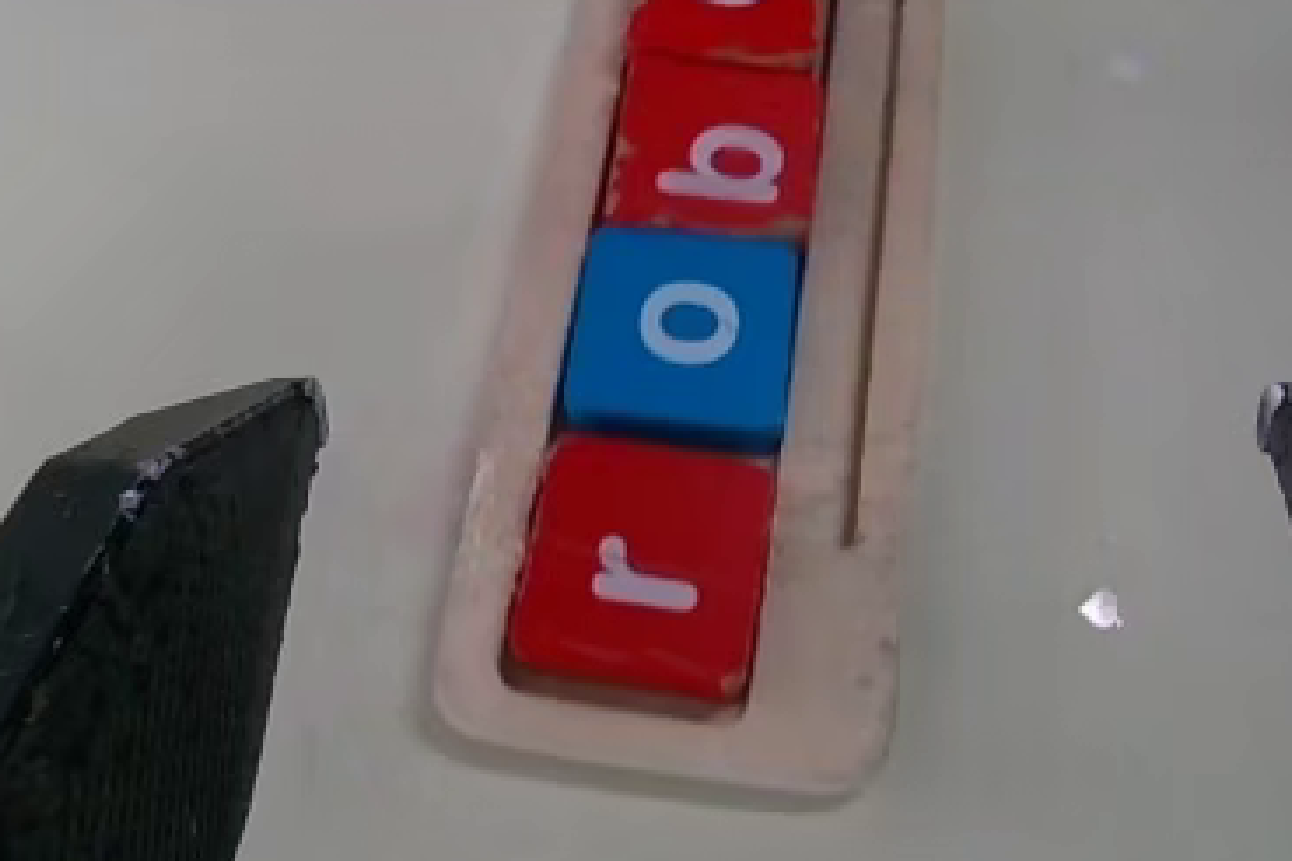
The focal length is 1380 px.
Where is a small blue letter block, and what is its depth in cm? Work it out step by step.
Position in the image: (681, 351)
Endpoints: (577, 327), (789, 348)
Apparent span = sqrt((789 - 577)^2 + (348 - 327)^2) = 213 px
Real span ≈ 3.0 cm
Depth = focal length * real span / apparent span = 1380 * 3.0 / 213 = 19.4 cm
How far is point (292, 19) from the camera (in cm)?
23.2
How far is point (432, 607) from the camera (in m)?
0.18
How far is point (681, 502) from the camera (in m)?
0.18
